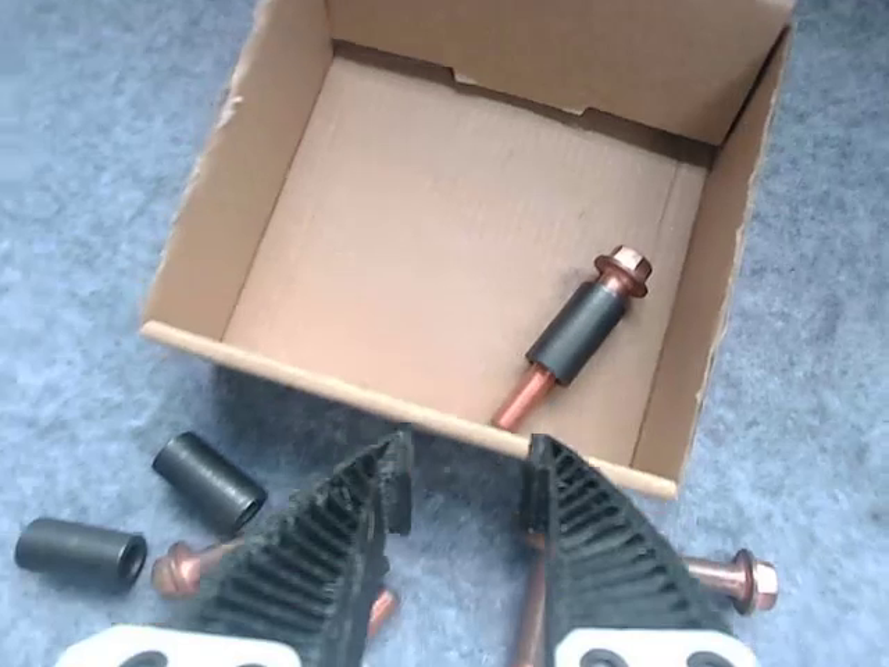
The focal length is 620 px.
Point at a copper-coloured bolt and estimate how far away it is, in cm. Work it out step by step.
Position in the image: (748, 580)
Edges: (721, 593), (751, 553)
Apparent size = sqrt((751 - 721)^2 + (593 - 553)^2) = 50 px
Physical size ≈ 1.6 cm
Depth = focal length * physical size / apparent size = 620 * 1.6 / 50 = 19.8 cm
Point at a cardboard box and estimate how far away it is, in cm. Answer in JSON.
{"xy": [406, 195], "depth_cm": 23.1}
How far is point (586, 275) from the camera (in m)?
0.22
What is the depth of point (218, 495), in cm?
20.0
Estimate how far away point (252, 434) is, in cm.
21.8
